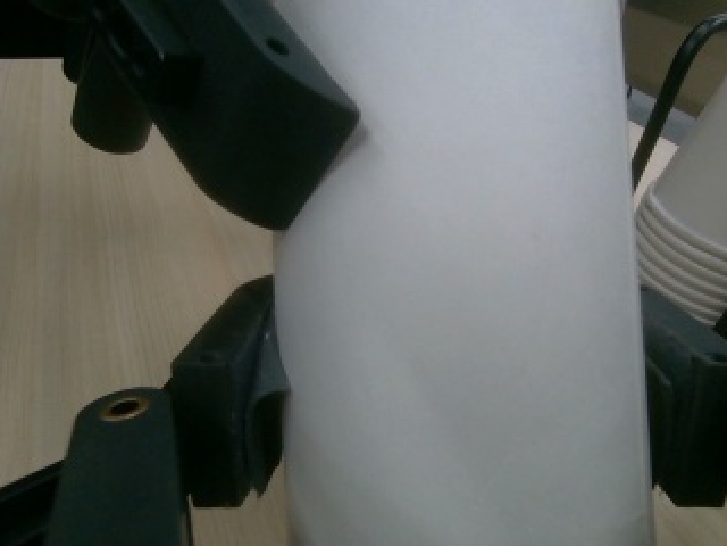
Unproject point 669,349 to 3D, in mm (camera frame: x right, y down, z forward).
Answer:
(47, 12, 73)

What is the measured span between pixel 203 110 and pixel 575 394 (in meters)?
0.063

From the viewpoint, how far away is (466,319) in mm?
62

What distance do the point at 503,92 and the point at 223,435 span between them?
58 mm

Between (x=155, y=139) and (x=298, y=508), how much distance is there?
1.025 feet

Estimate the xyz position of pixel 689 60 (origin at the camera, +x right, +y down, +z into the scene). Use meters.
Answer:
(0.125, -0.081, 0.180)

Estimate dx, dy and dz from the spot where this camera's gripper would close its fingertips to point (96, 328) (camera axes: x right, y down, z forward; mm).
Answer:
(-122, 16, 92)

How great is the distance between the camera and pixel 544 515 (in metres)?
0.062

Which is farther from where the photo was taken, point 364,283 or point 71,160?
point 71,160

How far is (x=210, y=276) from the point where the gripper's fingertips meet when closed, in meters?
0.150

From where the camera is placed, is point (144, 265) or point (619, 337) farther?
point (144, 265)

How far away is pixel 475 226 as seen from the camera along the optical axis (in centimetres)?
6.2

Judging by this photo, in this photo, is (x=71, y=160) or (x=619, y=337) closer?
(x=619, y=337)

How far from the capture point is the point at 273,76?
0.064 meters

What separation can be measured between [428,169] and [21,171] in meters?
0.305

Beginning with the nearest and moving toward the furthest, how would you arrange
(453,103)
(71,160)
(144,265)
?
(453,103)
(144,265)
(71,160)

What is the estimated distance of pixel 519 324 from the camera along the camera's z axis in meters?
0.062

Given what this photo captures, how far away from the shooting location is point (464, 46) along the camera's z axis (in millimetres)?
61

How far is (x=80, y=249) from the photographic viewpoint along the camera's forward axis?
240 millimetres

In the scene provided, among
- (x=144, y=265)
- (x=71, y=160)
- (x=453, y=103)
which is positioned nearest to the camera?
(x=453, y=103)

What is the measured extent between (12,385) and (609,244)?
19.9 cm

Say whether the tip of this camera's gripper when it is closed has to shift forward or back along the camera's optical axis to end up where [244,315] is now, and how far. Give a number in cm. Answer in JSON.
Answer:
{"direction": "back", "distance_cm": 2.9}

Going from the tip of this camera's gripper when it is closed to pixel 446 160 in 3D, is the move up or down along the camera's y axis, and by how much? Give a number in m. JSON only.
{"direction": "up", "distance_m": 0.021}

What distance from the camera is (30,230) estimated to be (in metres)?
0.248

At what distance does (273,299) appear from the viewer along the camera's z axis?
0.091 metres

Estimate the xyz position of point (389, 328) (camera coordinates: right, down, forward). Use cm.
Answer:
(0.4, 0.7, 6.5)

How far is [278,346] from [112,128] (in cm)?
12.2
